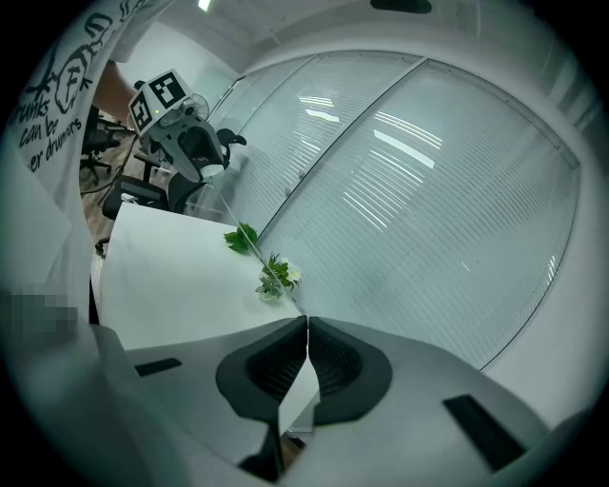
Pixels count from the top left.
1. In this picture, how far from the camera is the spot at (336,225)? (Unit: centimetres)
Somewhere near 58.8 cm.
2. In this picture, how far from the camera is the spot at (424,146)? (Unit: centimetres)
Somewhere near 41.6 cm.
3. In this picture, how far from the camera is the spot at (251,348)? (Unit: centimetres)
Somewhere near 6.4 cm.
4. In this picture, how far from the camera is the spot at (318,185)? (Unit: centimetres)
Somewhere near 65.4 cm.
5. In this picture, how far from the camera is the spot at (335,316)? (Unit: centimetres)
Somewhere near 53.9 cm.
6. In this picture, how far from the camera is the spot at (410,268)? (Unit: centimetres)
Somewhere near 42.7 cm.
